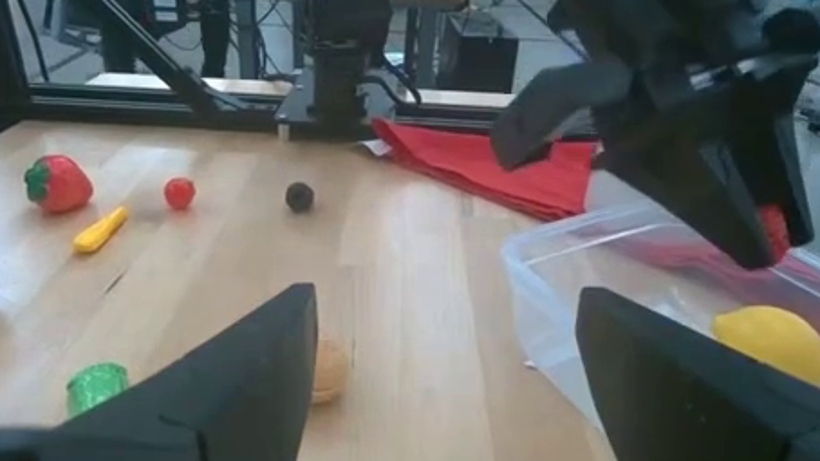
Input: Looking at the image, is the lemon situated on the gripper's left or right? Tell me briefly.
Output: Right, I think.
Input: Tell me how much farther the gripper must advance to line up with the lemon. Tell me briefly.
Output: 182 millimetres or so.
